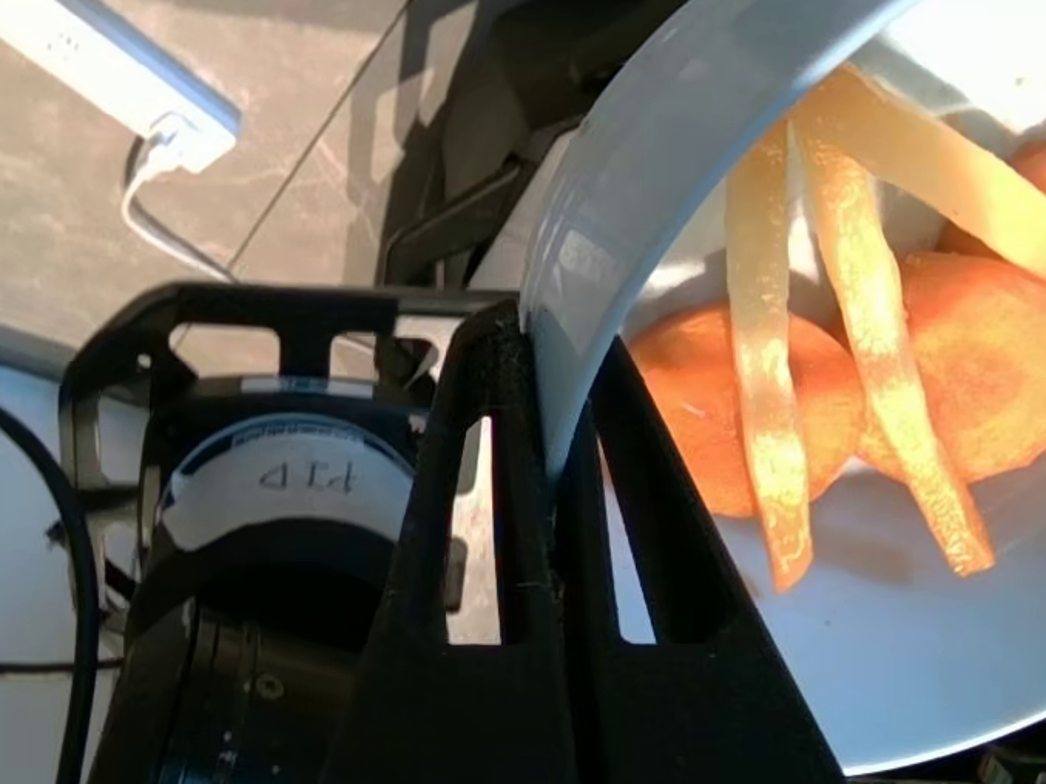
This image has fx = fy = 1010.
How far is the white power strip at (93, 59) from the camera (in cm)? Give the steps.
Actual size: about 6.5 cm
Edge pixels: (73, 88), (124, 18)
Size in pixels = sqrt((124 - 73)^2 + (88 - 18)^2) = 87 px
Distance from the camera = focal length * actual size / size in pixels = 1010 * 6.5 / 87 = 75.5 cm
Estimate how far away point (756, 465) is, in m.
0.148
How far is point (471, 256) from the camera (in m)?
0.648
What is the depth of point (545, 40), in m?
0.598
